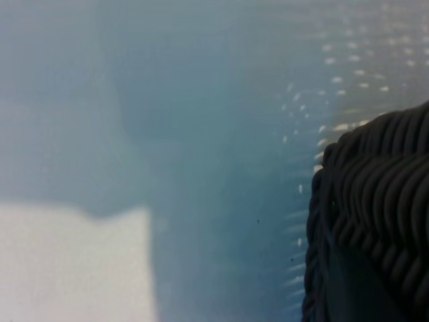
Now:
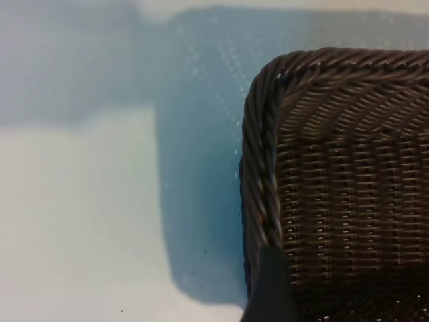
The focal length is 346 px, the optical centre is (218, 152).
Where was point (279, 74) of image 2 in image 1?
moved
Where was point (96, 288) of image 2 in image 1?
out of view
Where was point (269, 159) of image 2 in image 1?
moved
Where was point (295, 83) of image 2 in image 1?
moved
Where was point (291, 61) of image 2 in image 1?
moved
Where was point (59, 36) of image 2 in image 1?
out of view
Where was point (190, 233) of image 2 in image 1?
out of view
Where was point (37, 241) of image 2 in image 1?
out of view
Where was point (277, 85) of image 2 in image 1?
moved
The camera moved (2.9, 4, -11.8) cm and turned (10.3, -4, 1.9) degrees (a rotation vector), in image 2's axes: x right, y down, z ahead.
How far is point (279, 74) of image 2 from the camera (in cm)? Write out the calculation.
In image 1: it moved, so can't triangulate
Depth by eye ~ 12.6 cm
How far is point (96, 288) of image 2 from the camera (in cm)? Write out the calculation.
In image 1: out of view, so can't triangulate
Depth by eye ~ 16.4 cm
